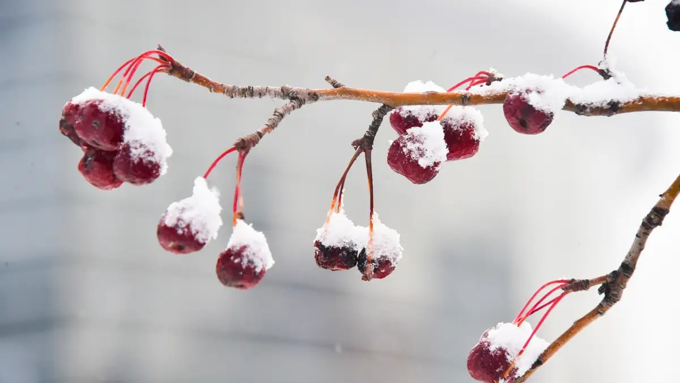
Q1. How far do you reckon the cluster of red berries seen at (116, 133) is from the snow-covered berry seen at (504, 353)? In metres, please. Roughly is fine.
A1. 0.10 metres

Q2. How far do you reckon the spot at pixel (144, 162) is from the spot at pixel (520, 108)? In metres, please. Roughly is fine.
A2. 0.08 metres

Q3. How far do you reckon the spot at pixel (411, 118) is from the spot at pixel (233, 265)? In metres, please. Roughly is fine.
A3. 0.07 metres

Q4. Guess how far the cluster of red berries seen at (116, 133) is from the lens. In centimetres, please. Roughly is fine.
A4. 17 centimetres

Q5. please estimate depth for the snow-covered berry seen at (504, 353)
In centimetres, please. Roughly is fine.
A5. 18 centimetres

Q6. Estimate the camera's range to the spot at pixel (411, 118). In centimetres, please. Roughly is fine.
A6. 20 centimetres

